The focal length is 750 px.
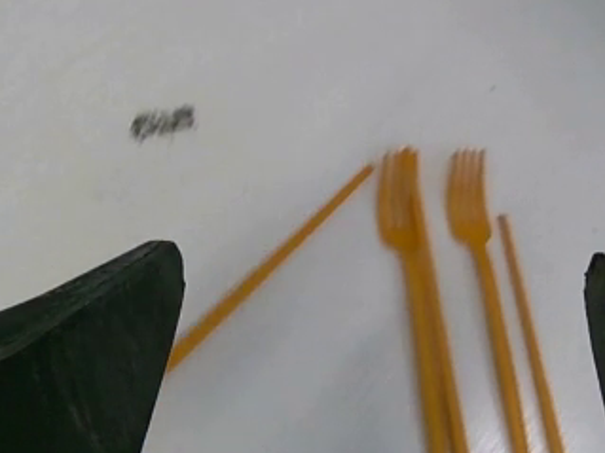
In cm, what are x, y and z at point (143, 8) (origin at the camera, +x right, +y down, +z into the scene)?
(-7.3, -10.2, 35.6)

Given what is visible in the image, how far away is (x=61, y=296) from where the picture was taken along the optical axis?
0.121m

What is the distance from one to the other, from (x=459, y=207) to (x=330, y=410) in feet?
0.387

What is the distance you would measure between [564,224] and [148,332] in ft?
0.969

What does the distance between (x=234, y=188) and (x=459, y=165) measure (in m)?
0.116

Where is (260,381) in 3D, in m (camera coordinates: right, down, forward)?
(-0.016, 0.065, 0.322)

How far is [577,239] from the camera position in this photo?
0.384 metres

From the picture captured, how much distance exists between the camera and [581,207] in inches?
15.39

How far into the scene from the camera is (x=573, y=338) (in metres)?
0.367

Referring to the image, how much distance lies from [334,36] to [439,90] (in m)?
0.062

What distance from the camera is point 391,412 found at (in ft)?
1.092

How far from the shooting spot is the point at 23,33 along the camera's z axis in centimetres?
33.8

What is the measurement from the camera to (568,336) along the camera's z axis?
36.7 cm

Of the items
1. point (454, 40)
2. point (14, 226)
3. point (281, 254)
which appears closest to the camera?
point (14, 226)

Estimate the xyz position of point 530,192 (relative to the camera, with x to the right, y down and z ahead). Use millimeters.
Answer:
(121, -18, 384)

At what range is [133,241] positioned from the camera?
1.068 feet

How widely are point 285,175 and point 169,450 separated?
0.127m

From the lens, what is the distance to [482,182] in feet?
1.234

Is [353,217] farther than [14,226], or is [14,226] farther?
[353,217]

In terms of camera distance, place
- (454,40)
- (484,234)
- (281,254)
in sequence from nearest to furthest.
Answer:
(281,254), (484,234), (454,40)

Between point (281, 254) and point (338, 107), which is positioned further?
point (338, 107)

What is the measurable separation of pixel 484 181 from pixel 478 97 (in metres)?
0.048

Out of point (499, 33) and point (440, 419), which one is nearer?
point (440, 419)
